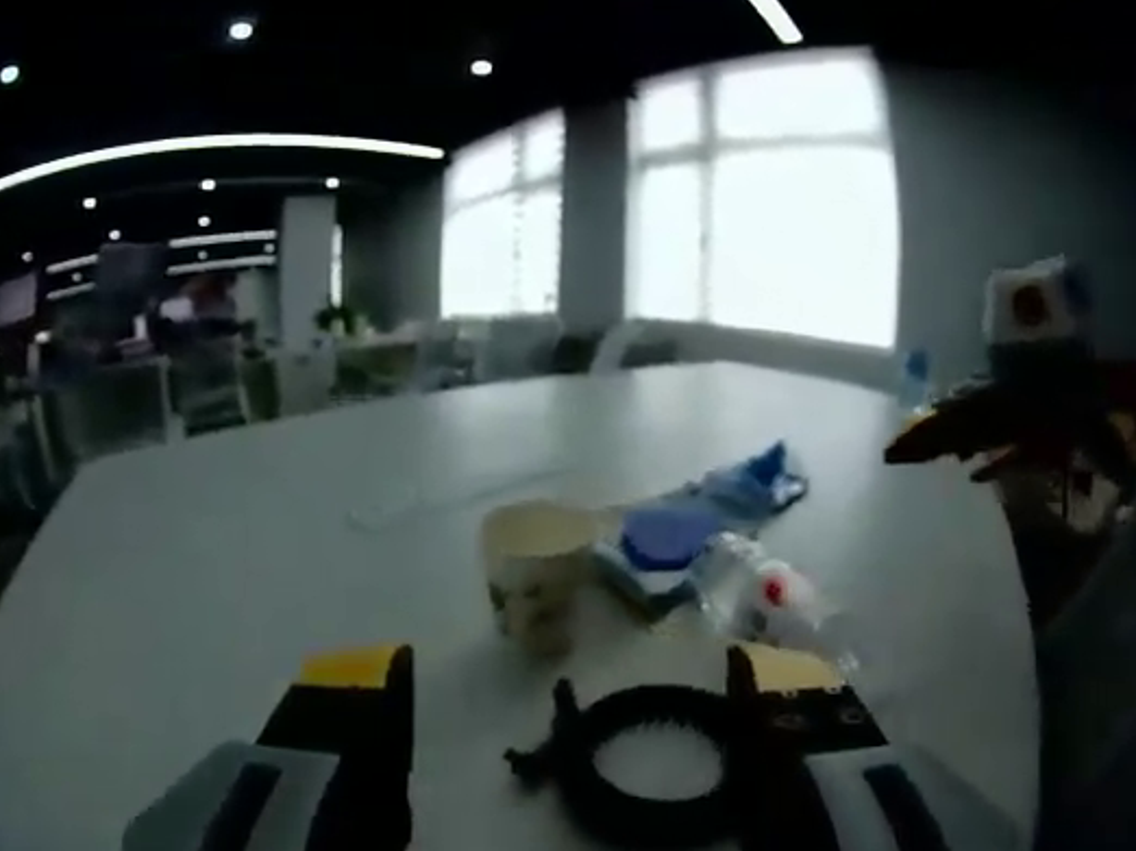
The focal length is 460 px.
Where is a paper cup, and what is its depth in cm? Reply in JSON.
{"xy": [545, 560], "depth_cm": 23.6}
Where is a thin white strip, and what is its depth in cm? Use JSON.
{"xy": [338, 142], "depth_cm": 304.9}
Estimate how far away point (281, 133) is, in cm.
259.4
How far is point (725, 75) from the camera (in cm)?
202.8
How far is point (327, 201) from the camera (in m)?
4.571
